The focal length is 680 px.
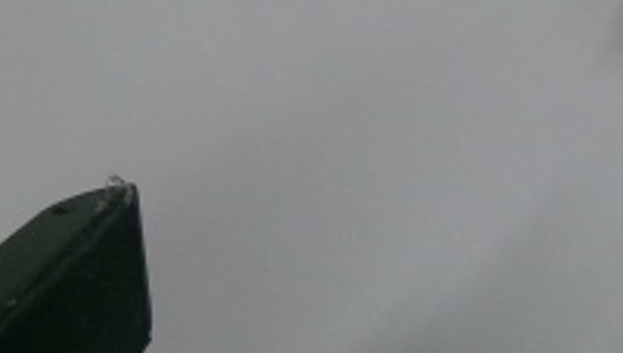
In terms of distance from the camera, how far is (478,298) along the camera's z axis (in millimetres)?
150

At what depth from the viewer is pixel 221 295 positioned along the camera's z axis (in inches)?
6.40

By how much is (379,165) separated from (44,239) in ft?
0.352

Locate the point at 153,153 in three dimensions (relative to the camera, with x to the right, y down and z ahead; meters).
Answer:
(-0.043, -0.006, 0.191)

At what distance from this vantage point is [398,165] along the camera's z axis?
174 millimetres

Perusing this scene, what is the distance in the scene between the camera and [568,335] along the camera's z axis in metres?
0.141

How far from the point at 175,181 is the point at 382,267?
0.204ft

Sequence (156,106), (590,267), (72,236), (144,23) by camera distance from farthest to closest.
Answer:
(144,23) → (156,106) → (590,267) → (72,236)

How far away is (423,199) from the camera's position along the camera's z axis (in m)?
0.167

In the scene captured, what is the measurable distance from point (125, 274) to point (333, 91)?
11.3 centimetres

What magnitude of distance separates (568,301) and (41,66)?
17.1 cm

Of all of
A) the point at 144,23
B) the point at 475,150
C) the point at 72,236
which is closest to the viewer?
the point at 72,236

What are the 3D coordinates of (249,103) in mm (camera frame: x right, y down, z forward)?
(-17, -21, 195)

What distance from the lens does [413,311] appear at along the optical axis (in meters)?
0.151

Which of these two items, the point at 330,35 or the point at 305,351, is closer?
the point at 305,351

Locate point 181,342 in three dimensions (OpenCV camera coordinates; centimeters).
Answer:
(-2.9, 3.8, 15.8)

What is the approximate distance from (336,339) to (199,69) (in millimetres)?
96

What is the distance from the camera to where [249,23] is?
0.701 feet

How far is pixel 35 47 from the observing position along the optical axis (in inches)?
8.83

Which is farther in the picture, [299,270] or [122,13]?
[122,13]

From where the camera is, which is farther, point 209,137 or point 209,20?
point 209,20

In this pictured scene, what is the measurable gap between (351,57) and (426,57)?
0.022 m

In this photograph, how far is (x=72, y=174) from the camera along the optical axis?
19.2 centimetres
